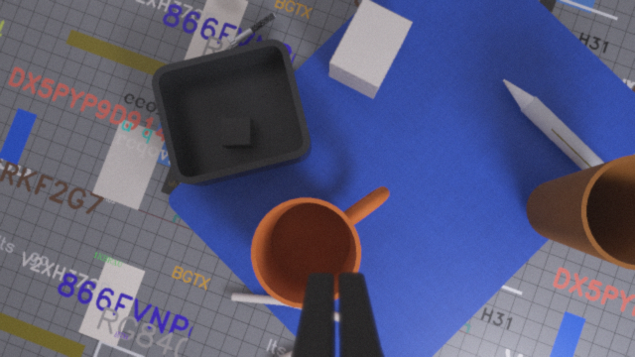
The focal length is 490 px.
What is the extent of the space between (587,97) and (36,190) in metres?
0.476

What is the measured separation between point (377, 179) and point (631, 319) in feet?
0.785

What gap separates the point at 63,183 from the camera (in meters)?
0.422

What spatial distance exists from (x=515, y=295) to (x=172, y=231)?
293 mm

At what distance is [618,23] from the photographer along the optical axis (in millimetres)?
420

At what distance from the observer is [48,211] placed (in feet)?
1.382

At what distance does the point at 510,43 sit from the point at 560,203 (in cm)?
15.6

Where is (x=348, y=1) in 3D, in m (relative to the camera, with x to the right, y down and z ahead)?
(0.027, -0.153, 0.426)

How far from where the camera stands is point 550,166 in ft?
1.352

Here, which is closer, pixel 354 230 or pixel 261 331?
pixel 354 230

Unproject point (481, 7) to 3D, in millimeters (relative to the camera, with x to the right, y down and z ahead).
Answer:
(140, -146, 420)

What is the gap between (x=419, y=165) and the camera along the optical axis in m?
0.414

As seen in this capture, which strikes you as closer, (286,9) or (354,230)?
(354,230)

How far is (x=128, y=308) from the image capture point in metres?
0.415

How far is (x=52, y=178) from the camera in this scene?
0.423 meters

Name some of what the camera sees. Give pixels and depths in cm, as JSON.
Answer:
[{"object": "mug", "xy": [309, 244], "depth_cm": 40.9}, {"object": "cup", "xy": [605, 210], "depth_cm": 38.0}, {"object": "bolt", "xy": [250, 31], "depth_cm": 41.6}, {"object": "tray", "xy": [231, 93], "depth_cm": 41.8}, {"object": "block", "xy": [368, 48], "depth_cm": 37.7}, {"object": "marker", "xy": [554, 128], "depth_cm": 39.9}]

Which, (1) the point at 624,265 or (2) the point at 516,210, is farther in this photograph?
(2) the point at 516,210

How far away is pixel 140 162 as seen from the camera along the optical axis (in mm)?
422
